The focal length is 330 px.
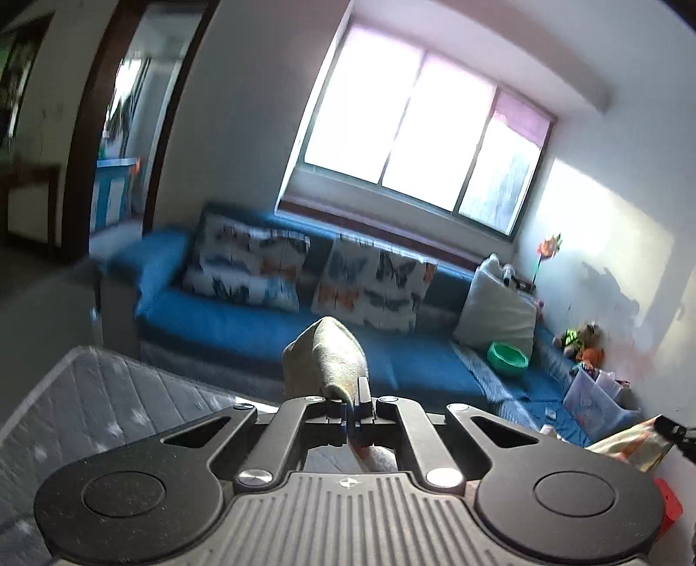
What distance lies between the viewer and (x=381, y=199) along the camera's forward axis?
7.866 feet

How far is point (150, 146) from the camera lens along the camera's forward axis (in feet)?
9.088

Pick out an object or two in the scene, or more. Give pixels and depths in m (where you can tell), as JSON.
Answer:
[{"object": "quilted bed", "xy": [109, 405], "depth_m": 0.396}, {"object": "garment", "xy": [324, 357]}]

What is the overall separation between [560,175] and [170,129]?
9.691 feet

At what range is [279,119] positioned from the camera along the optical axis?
158.3cm

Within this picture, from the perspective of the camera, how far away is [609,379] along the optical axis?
1274mm

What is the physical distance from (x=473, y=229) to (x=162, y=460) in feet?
9.306

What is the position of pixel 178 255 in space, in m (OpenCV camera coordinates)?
(-0.839, -0.252, 1.412)

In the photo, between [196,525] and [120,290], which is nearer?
[196,525]

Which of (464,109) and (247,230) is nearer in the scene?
(247,230)

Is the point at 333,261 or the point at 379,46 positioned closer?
the point at 333,261

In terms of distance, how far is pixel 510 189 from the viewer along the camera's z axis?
259.2 cm

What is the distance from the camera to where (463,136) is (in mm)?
2362

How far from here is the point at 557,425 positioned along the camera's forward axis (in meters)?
1.318

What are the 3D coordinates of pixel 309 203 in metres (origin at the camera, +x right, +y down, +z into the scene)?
(-0.277, -0.699, 2.115)

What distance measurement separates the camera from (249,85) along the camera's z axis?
1459mm

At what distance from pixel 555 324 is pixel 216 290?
7.376 feet

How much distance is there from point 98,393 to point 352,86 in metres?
2.585
